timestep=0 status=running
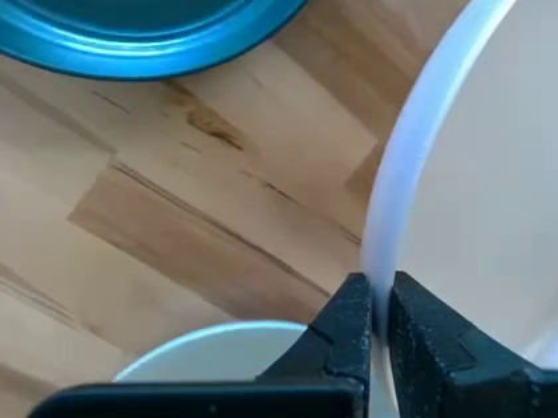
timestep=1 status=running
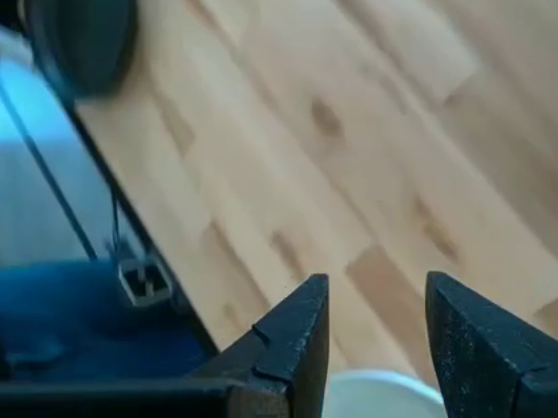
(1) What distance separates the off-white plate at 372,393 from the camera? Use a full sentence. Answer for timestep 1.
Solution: The camera is separated from the off-white plate at 372,393 by 32.7 cm.
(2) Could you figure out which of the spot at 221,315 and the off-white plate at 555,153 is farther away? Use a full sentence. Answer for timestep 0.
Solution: Between the spot at 221,315 and the off-white plate at 555,153, the one lying at greater depth is the spot at 221,315.
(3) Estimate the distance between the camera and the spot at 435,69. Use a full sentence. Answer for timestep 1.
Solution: From the lens, the spot at 435,69 is about 27.9 cm away.
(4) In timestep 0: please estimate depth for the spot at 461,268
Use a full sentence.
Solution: The picture puts the spot at 461,268 at a depth of 13.5 cm.
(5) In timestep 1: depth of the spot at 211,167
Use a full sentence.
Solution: The depth of the spot at 211,167 is 42.7 cm.
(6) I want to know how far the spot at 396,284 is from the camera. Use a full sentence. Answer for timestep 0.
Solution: The picture puts the spot at 396,284 at a depth of 9.3 cm.
